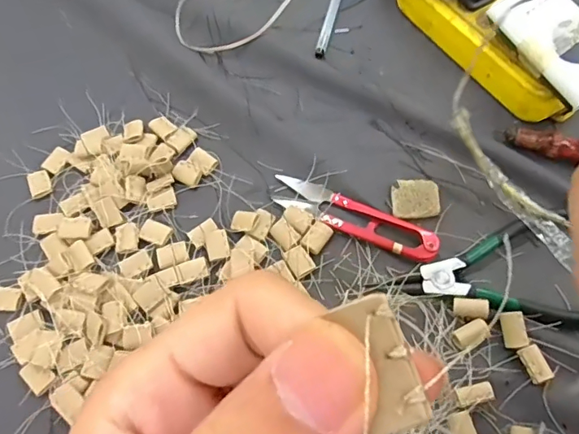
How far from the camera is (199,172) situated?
0.350 meters

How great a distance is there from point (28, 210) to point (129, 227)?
7.7 centimetres

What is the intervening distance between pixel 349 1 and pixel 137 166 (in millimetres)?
236

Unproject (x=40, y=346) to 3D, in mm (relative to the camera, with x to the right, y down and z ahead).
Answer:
(-149, 78, 298)

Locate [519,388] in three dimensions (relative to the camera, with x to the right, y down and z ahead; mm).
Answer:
(128, 95, 270)

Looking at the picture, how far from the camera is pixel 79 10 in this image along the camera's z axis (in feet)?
1.388

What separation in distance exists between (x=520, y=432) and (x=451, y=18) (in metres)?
0.288

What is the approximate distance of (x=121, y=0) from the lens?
0.430m

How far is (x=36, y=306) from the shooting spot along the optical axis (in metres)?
0.314

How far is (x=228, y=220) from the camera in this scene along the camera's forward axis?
335 mm

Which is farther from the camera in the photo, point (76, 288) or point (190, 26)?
point (190, 26)

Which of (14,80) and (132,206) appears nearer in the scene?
(132,206)

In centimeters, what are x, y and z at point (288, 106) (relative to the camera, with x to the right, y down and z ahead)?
(-0.1, -8.6, 37.4)

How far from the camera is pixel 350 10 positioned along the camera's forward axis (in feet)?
1.369

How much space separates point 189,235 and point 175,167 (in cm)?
5.5

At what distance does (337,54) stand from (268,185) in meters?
0.133

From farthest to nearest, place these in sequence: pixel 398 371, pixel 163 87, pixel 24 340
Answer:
1. pixel 163 87
2. pixel 24 340
3. pixel 398 371

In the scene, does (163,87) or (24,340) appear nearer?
(24,340)

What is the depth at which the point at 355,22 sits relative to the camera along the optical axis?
0.410m

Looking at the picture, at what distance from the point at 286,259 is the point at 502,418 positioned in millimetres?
153

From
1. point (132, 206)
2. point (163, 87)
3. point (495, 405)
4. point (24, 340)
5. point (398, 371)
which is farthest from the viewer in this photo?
point (163, 87)

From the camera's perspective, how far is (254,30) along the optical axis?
40.3 centimetres

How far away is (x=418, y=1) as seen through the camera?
384 millimetres
